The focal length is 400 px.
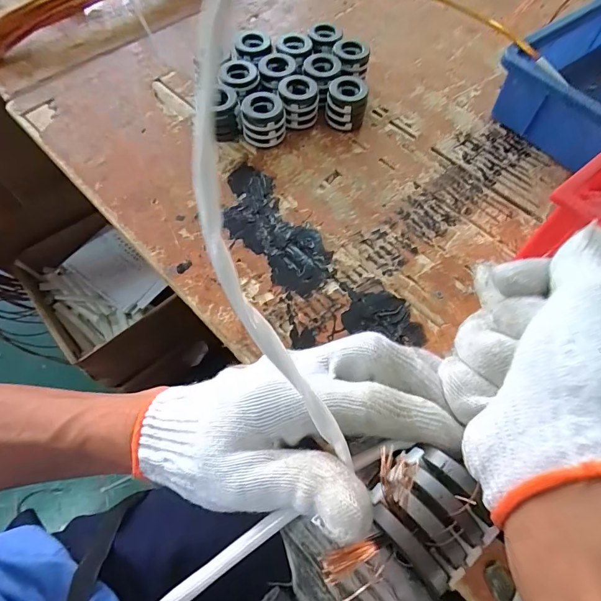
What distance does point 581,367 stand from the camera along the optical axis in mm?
137

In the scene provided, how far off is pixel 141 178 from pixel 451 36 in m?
0.517

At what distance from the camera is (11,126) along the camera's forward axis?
2.403ft

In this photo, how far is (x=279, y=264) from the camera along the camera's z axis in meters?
0.411

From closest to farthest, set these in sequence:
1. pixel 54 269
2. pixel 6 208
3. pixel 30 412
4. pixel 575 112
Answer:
pixel 30 412
pixel 575 112
pixel 6 208
pixel 54 269

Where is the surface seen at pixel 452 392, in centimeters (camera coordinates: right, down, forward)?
(7.3, 4.4, 19.2)

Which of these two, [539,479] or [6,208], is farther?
[6,208]

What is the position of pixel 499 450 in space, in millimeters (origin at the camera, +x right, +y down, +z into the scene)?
(77, 58, 155)

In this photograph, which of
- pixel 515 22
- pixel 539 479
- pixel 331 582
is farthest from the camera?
pixel 515 22

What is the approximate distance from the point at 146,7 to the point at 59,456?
698 mm

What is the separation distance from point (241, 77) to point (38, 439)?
1.460 ft

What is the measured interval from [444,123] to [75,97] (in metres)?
0.487

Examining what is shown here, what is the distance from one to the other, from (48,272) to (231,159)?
70.5 cm

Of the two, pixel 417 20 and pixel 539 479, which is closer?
pixel 539 479

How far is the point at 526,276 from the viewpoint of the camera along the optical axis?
198 millimetres

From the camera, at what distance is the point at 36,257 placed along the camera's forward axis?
931 mm

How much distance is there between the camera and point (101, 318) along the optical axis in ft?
3.089

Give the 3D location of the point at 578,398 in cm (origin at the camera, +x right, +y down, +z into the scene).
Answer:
(9.3, 3.3, 13.5)

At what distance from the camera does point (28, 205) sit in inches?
33.92

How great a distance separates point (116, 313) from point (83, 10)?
0.589 metres

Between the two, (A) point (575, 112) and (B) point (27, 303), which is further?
(B) point (27, 303)

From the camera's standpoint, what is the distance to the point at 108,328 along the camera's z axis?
37.33 inches

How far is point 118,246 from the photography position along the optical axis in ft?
3.243
